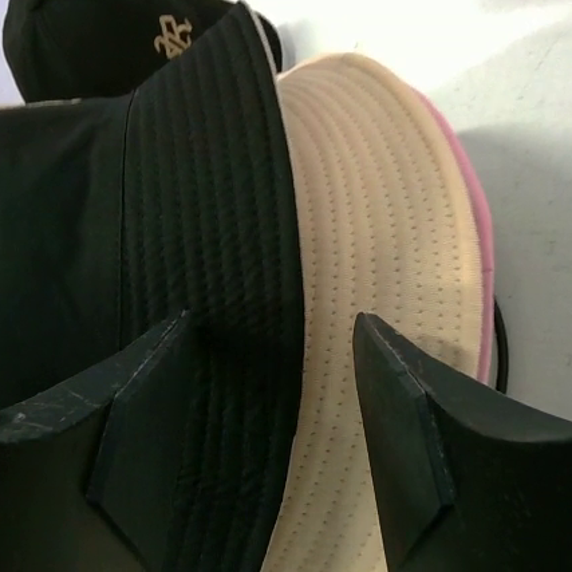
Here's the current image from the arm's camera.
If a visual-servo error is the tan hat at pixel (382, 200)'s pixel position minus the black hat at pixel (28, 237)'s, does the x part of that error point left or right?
right
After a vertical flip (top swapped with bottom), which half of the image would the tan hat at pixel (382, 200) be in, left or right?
right
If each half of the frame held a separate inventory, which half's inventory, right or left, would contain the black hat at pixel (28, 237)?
left
